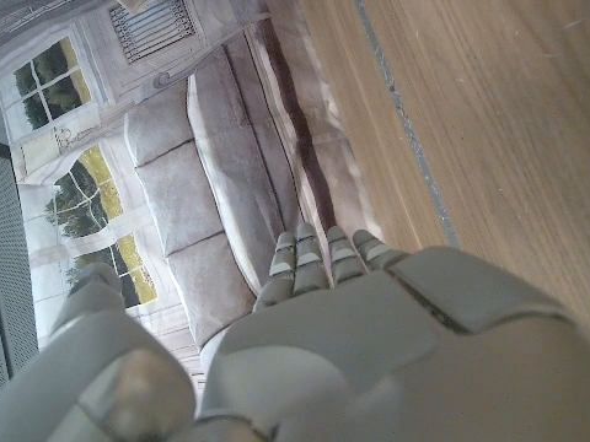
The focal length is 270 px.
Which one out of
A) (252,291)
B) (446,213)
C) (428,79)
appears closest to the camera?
(428,79)

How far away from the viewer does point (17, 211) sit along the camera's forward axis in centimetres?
135.5

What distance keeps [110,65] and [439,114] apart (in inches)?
31.56

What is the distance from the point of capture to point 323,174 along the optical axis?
0.600 metres

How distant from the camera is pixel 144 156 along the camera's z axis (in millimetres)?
583

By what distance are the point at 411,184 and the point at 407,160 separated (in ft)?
0.105

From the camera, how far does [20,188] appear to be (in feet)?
2.233

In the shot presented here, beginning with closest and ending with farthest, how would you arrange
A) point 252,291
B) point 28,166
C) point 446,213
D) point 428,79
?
point 428,79 → point 446,213 → point 252,291 → point 28,166

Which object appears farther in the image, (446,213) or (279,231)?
(279,231)

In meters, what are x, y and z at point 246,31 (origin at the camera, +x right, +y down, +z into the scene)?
(-0.112, -0.396, 0.625)

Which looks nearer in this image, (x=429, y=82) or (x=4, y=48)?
(x=429, y=82)

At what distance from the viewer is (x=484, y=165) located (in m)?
0.229

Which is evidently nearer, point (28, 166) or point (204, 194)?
point (204, 194)

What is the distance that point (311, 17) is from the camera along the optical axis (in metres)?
0.582

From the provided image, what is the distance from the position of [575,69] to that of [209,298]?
0.563 meters

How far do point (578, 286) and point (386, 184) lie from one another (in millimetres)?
300

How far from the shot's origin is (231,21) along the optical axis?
0.680 m

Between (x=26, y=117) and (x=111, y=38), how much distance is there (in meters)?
0.304

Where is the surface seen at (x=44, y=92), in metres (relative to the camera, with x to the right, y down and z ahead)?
(-0.672, -0.316, 0.703)

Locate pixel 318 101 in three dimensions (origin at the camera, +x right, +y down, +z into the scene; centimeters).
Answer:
(5.3, -25.0, 63.1)

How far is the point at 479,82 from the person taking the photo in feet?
0.682

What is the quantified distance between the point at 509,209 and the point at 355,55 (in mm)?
305

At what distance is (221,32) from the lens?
673 millimetres
